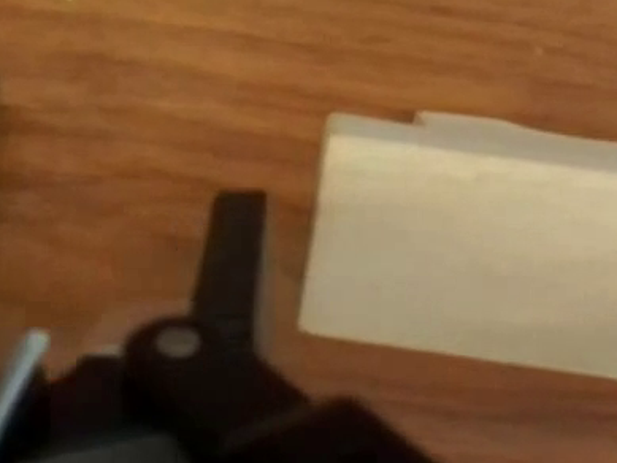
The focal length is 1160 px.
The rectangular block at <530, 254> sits 159 millimeters from the camera.
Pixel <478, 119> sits 192 millimeters from the camera.
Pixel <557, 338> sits 163 millimeters from the camera.
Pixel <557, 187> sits 156 millimeters from the camera.
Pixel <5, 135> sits 204 millimeters from the camera.
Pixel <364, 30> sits 196 millimeters from the camera.
